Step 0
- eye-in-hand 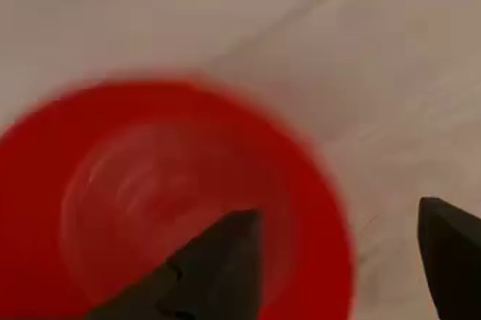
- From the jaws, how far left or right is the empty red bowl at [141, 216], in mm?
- left: 65 millimeters
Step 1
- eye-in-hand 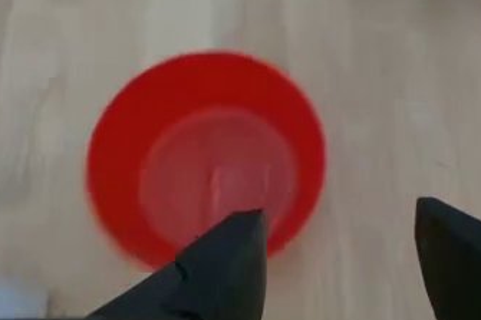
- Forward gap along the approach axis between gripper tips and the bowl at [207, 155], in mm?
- 154 millimeters
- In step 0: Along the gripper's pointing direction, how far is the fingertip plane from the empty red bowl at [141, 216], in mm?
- 50 millimeters
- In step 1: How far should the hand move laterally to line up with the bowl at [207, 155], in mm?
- left: 61 millimeters
